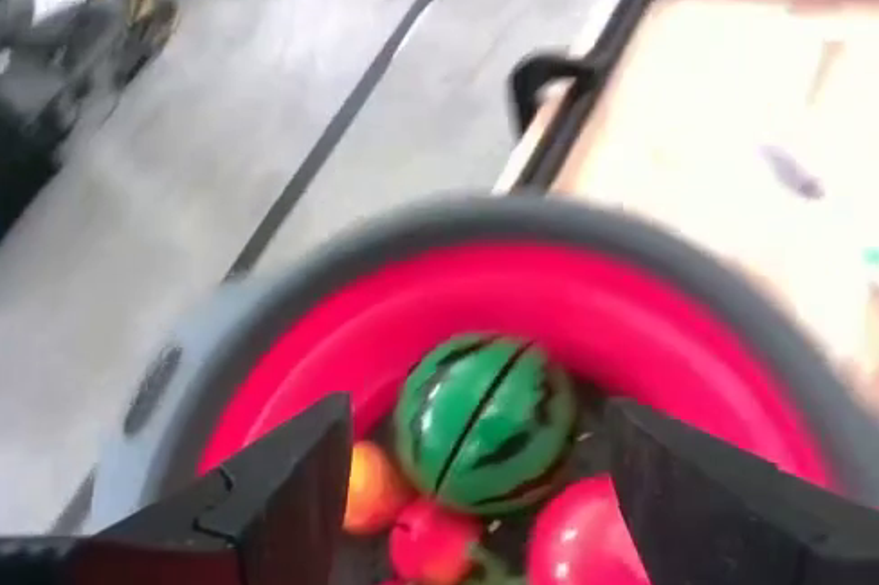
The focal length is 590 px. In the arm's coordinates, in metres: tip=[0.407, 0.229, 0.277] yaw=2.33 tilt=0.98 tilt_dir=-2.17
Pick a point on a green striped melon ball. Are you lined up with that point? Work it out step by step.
Green striped melon ball: pixel (487, 420)
Spot straight below the gripper: (543, 522)
Error right in the image ≈ -0.011 m
Error up in the image ≈ 0.027 m
Image right, in the arm's axes = (cos(yaw), sin(yaw)) = (cos(2.33), sin(2.33)) = (-0.688, 0.725)
Image up, in the arm's axes = (-sin(yaw), cos(yaw)) = (-0.725, -0.688)
Move = error right × image right + error up × image up = -0.011 × (-0.688, 0.725) + 0.027 × (-0.725, -0.688) = (-0.012, -0.027) m
Goal = tip + move = (0.407, 0.229) + (-0.012, -0.027) = (0.395, 0.202) m
Length of the move = √((-0.012)² + (-0.027)²) = 0.030 m
Lined up (within 0.02 m)? 0.030 ≥ 0.02, so no
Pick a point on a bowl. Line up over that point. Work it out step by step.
Bowl: pixel (692, 339)
Spot straight below the gripper: (543, 522)
Error right in the image ≈ 0.051 m
Error up in the image ≈ 0.043 m
Image right, in the arm's axes = (cos(yaw), sin(yaw)) = (cos(2.33), sin(2.33)) = (-0.688, 0.725)
Image up, in the arm's axes = (-sin(yaw), cos(yaw)) = (-0.725, -0.688)
Move = error right × image right + error up × image up = 0.051 × (-0.688, 0.725) + 0.043 × (-0.725, -0.688) = (-0.066, 0.007) m
Goal = tip + move = (0.407, 0.229) + (-0.066, 0.007) = (0.341, 0.236) m
Length of the move = √((-0.066)² + 0.007²) = 0.066 m
Lined up before the move (within 0.02 m)? 0.066 ≥ 0.02, so no
